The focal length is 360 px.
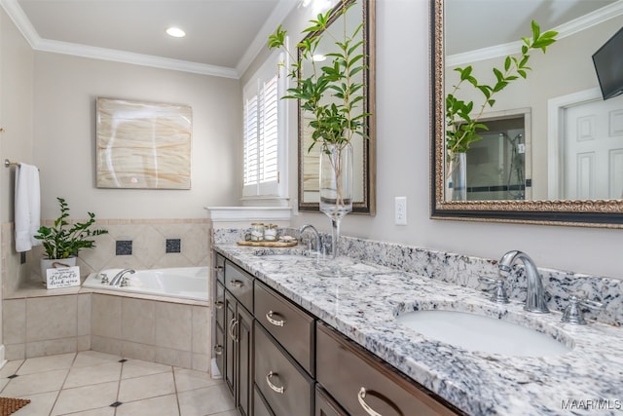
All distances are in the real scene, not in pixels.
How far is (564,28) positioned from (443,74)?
0.42 m

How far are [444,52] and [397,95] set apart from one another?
29 cm

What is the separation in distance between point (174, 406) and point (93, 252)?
2036 mm

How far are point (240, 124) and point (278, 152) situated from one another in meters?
1.42

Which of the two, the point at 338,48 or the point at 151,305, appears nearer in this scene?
the point at 338,48

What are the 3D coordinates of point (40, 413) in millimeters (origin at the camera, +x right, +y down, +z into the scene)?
(-1520, 1152, 2021)

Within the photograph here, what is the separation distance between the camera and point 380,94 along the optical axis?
1684 mm

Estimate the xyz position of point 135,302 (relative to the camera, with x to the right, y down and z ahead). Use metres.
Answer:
(-1.36, 0.73, 2.78)

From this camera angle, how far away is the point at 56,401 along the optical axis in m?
2.16

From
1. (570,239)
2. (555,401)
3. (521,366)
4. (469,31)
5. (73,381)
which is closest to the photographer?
(555,401)

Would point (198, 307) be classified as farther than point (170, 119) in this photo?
No

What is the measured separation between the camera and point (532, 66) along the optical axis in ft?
3.32

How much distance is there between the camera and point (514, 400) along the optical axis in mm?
468

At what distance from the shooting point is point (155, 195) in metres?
3.75

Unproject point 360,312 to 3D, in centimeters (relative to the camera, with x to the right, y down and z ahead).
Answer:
(12, 25, 87)

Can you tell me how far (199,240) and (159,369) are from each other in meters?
1.53

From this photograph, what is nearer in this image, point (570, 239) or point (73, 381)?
point (570, 239)

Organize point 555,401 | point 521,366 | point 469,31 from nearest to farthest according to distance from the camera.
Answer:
point 555,401, point 521,366, point 469,31

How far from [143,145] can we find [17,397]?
7.60ft

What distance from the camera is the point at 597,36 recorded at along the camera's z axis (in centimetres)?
87

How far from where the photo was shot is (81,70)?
351 centimetres

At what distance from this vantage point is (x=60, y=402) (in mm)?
2145

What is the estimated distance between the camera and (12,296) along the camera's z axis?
2762 mm
